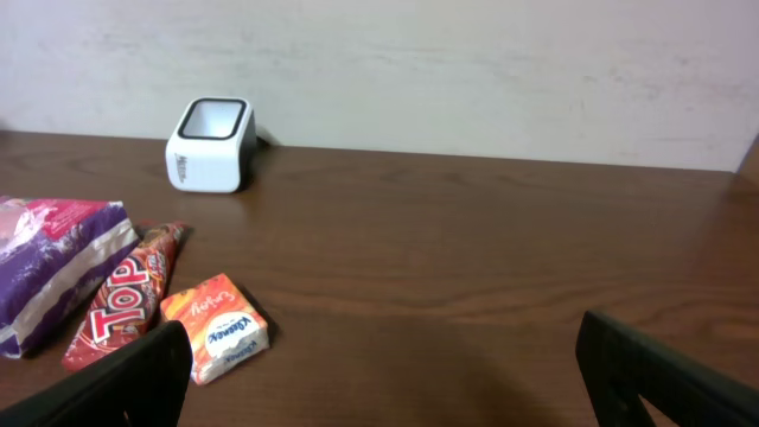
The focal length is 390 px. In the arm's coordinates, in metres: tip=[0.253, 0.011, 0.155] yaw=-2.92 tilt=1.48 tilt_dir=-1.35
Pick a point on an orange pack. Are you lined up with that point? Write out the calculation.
Orange pack: pixel (222, 322)
Where the gripper would land if lowered vertically: below the image
Gap right in the image ≈ -0.103 m
Gap up in the image ≈ 0.126 m
Image right, in the arm's axes = (cos(yaw), sin(yaw)) = (cos(-2.92), sin(-2.92)) = (-0.976, -0.220)
Image up, in the arm's axes = (-sin(yaw), cos(yaw)) = (0.220, -0.976)
Move = gap right × image right + gap up × image up = -0.103 × (-0.976, -0.220) + 0.126 × (0.220, -0.976) = (0.128, -0.100) m
Goal = tip + move = (0.253, 0.011) + (0.128, -0.100) = (0.381, -0.089) m
Distance to move = √(0.128² + (-0.100)²) = 0.162 m
Lined up (within 0.02 m)? 0.162 ≥ 0.02, so no
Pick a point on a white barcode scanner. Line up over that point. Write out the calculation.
White barcode scanner: pixel (211, 141)
Where the gripper would land if lowered vertically: below the image
Gap right in the image ≈ -0.196 m
Gap up in the image ≈ 0.372 m
Image right, in the arm's axes = (cos(yaw), sin(yaw)) = (cos(-2.92), sin(-2.92)) = (-0.976, -0.220)
Image up, in the arm's axes = (-sin(yaw), cos(yaw)) = (0.220, -0.976)
Move = gap right × image right + gap up × image up = -0.196 × (-0.976, -0.220) + 0.372 × (0.220, -0.976) = (0.273, -0.320) m
Goal = tip + move = (0.253, 0.011) + (0.273, -0.320) = (0.526, -0.309) m
Distance to move = √(0.273² + (-0.320)²) = 0.421 m
Already lined up (within 0.02 m)? 0.421 ≥ 0.02, so no
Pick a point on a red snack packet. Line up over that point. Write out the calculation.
Red snack packet: pixel (131, 294)
Where the gripper would land if lowered vertically: below the image
Gap right in the image ≈ -0.190 m
Gap up in the image ≈ 0.163 m
Image right, in the arm's axes = (cos(yaw), sin(yaw)) = (cos(-2.92), sin(-2.92)) = (-0.976, -0.220)
Image up, in the arm's axes = (-sin(yaw), cos(yaw)) = (0.220, -0.976)
Move = gap right × image right + gap up × image up = -0.190 × (-0.976, -0.220) + 0.163 × (0.220, -0.976) = (0.221, -0.117) m
Goal = tip + move = (0.253, 0.011) + (0.221, -0.117) = (0.474, -0.106) m
Distance to move = √(0.221² + (-0.117)²) = 0.250 m
Already lined up (within 0.02 m)? 0.250 ≥ 0.02, so no
